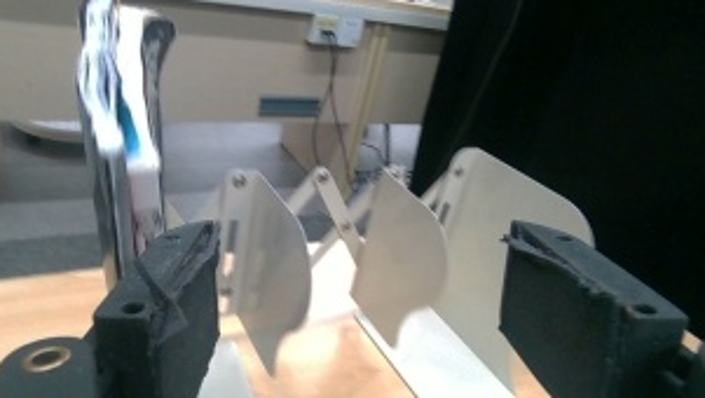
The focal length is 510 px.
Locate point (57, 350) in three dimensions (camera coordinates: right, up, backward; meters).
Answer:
(-0.039, -0.020, -0.063)

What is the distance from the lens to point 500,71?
154.2 centimetres

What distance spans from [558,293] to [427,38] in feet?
5.891

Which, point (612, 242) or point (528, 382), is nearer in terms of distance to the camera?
point (528, 382)

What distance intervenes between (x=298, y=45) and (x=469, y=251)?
1.245 metres

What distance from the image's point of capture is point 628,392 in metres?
0.073

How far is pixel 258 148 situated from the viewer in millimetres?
2210

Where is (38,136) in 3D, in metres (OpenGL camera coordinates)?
(-1.155, 0.231, -1.784)

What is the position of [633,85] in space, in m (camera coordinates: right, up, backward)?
(0.691, 0.279, -1.337)

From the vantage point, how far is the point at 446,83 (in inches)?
61.66

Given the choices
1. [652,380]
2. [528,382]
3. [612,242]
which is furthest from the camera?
[612,242]

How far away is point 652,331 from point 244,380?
356 millimetres

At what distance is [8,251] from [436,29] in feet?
4.898

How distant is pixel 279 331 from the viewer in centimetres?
34.6

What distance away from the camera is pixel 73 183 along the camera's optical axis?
1.665 metres

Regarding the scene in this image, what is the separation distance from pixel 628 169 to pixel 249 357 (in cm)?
123.0

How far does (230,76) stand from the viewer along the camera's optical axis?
4.976 ft

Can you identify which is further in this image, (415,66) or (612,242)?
(415,66)

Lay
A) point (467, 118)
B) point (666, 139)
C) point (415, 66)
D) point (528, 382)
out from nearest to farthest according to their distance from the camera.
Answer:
point (528, 382) → point (666, 139) → point (467, 118) → point (415, 66)

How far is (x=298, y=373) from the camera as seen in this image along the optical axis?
403 mm

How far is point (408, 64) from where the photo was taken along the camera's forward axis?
179.7cm

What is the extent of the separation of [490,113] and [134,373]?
1622 millimetres

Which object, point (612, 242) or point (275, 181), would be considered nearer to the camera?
point (612, 242)
